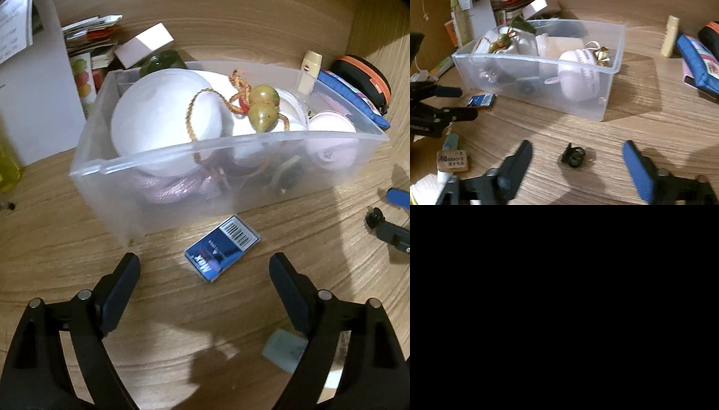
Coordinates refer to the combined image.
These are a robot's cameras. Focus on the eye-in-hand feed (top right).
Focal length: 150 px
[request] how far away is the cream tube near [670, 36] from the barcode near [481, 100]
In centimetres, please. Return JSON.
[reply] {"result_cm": 38.0}
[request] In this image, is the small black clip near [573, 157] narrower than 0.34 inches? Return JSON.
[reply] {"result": false}
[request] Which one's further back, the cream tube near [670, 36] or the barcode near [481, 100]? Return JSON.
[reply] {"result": "cream tube"}
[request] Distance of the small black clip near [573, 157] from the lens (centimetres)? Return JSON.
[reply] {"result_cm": 13.0}
